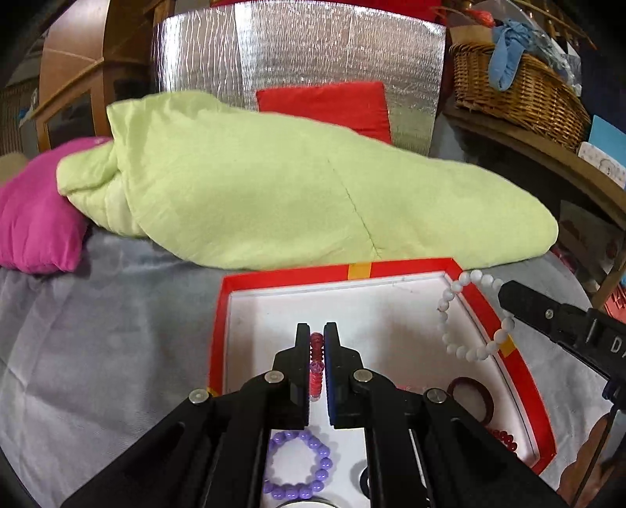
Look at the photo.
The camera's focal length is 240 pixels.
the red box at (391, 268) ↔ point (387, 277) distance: 1.2 centimetres
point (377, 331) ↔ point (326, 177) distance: 16.5 centimetres
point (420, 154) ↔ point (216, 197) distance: 82.1 centimetres
